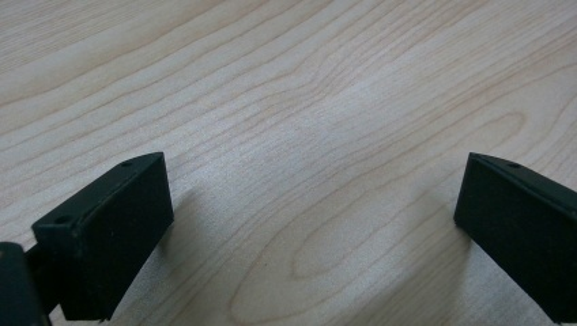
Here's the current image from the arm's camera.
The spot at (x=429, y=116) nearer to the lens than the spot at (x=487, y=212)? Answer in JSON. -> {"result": false}
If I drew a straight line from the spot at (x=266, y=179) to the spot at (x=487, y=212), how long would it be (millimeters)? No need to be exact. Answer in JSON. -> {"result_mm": 64}
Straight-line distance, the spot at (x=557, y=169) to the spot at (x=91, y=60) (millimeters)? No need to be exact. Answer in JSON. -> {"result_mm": 182}
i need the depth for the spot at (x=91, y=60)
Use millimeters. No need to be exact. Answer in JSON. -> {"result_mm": 122}
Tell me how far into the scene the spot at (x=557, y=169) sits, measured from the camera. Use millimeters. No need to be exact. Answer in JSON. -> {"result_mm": 101}
